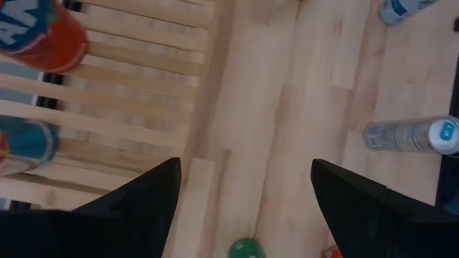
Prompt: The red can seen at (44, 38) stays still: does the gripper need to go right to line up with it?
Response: Nope

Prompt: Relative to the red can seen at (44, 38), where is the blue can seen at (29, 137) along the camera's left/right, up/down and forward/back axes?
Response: 0.025 metres to the left, 0.080 metres down and 0.016 metres forward

